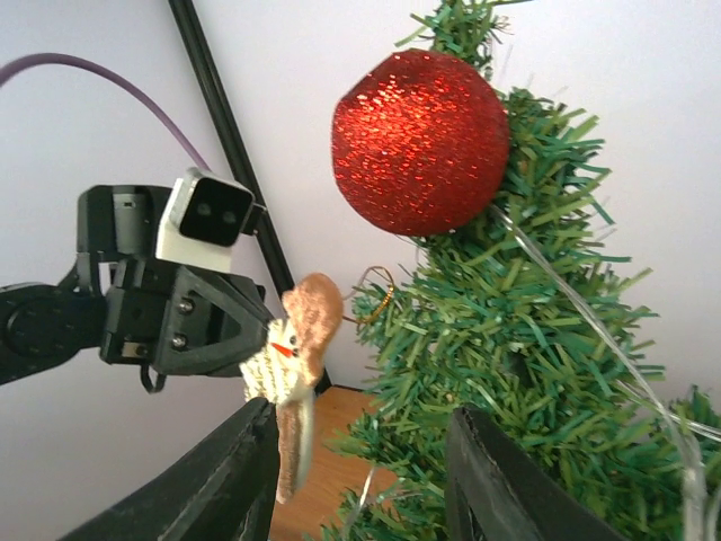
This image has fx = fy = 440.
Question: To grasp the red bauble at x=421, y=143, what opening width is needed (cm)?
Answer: 4.5 cm.

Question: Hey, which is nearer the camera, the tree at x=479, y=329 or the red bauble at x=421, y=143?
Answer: The red bauble.

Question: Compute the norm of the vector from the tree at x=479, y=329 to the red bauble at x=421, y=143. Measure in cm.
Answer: 7.0 cm.

